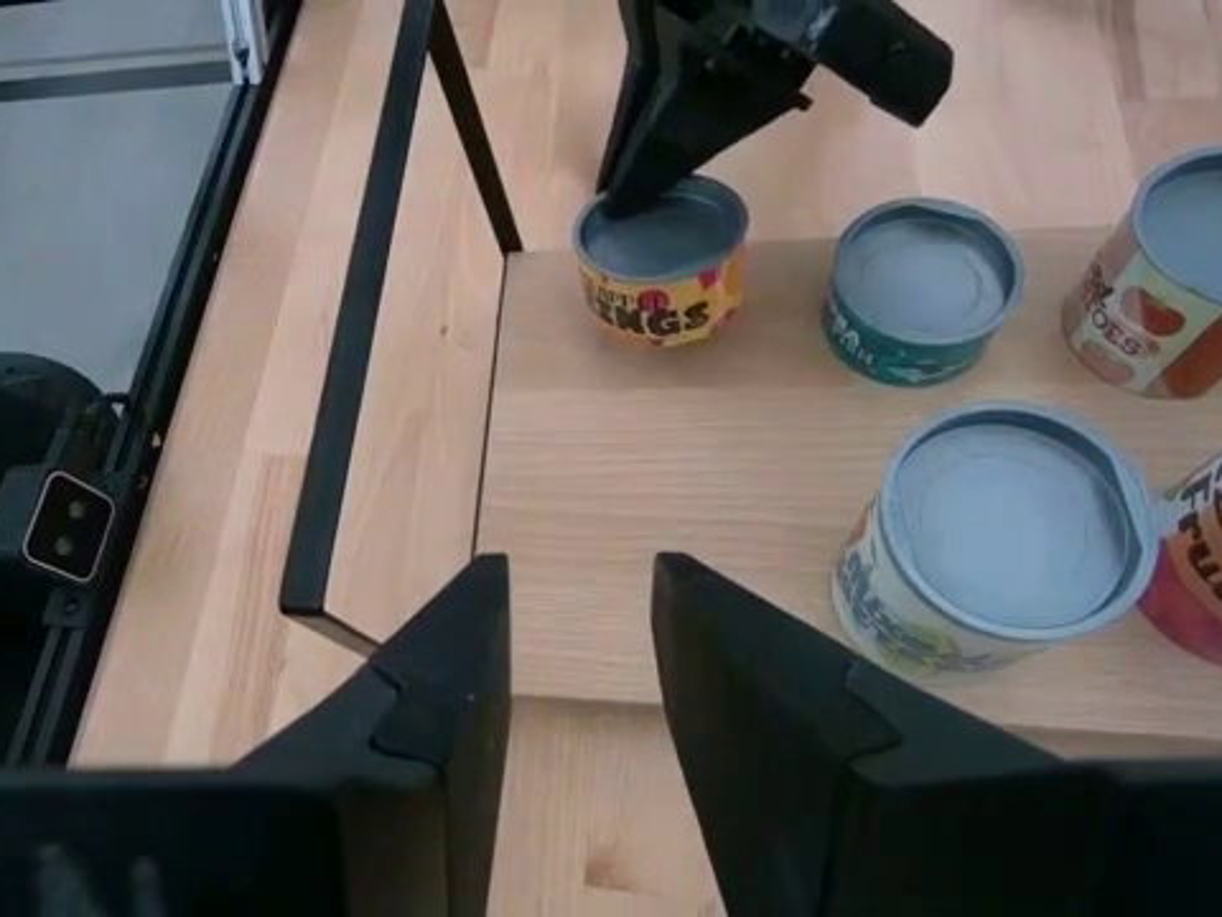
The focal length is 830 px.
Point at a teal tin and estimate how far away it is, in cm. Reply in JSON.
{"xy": [925, 294], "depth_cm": 30.6}
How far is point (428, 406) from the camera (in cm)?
41.1
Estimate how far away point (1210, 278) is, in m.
0.262
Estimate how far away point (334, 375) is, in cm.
20.6
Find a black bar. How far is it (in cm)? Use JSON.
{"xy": [444, 39], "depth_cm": 27.6}
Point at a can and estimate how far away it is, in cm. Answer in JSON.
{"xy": [1004, 546], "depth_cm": 21.2}
